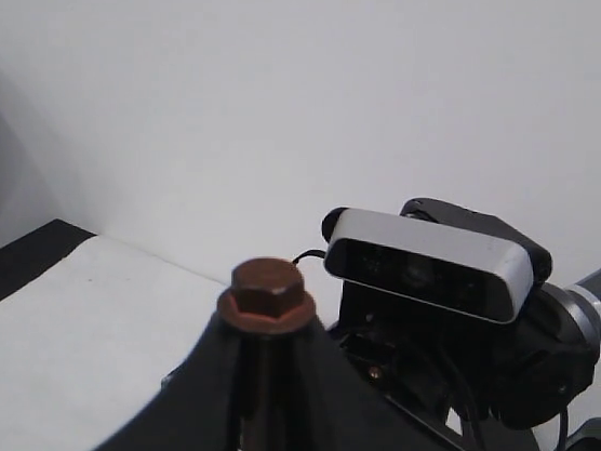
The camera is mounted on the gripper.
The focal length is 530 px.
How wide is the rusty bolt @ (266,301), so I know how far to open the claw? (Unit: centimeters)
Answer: 1.7 centimeters
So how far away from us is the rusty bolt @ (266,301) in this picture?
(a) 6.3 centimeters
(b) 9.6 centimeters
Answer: b
